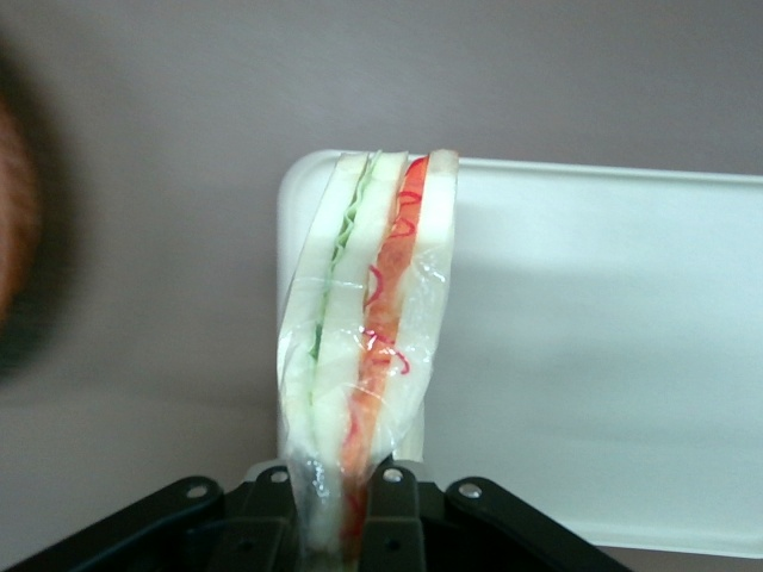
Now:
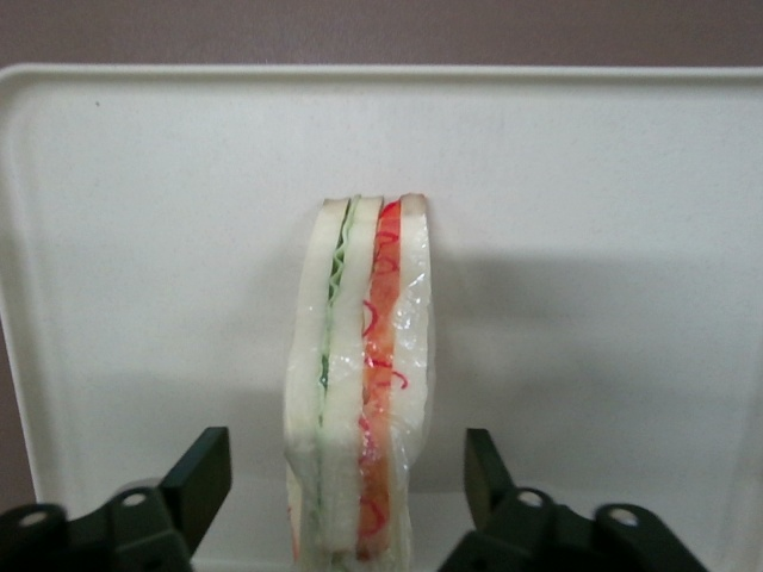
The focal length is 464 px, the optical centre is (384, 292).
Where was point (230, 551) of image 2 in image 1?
hidden
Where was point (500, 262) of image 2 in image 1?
[644, 302]
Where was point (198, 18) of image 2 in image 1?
[455, 127]
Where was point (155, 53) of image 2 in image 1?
[421, 147]
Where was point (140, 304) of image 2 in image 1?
hidden
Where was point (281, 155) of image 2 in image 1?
[501, 221]
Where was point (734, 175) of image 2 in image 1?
out of view
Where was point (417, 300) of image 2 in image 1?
moved
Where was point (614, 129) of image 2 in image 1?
[735, 215]
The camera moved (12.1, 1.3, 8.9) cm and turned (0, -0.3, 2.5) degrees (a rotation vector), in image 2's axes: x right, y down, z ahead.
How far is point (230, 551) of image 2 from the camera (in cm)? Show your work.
Same point in image 1: hidden, so can't triangulate
Depth ≈ 25.8 cm
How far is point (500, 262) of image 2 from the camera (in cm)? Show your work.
Same point in image 1: (644, 302)
Lens distortion: small
Without the rotation = (644, 302) rotated by (0, 0.3, -2.5) degrees = (647, 291)
Disparity in x = 647 - 500 = 147 px
Pixels from centre = 647 - 384 = 263 px
Depth = (focal length · move right - pixels from centre · move ahead) / disparity = (464 · 12.1 - 263 · 8.9) / 147 = (5614.4 - 2340.7) / 147 = 3273.7 / 147 = 22.3 cm
